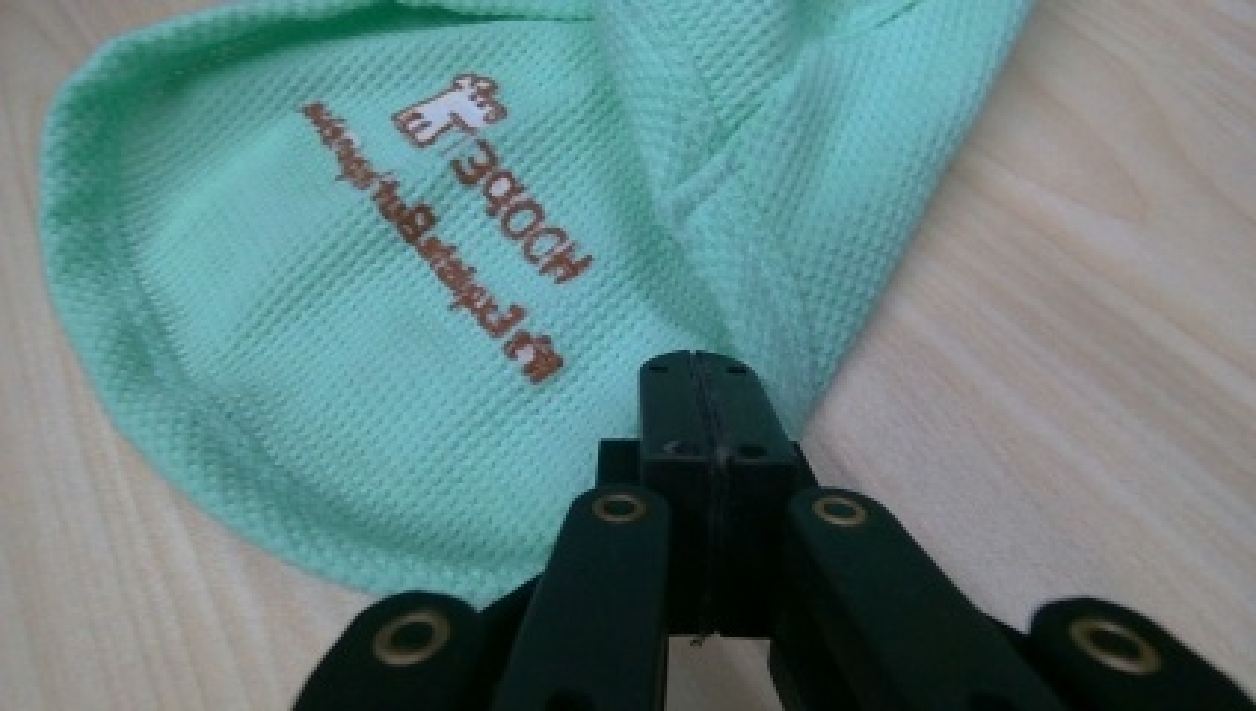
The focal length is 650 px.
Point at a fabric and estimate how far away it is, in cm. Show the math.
Location: (407, 208)
Edge pixels: (57, 302), (872, 302)
Span in the image = 872 - 57 = 815 px
Actual span ~ 14.4 cm
Depth = focal length * actual span / span in the image = 650 * 14.4 / 815 = 11.5 cm
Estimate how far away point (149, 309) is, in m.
0.118
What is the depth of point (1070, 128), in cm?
13.0
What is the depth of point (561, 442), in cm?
9.5
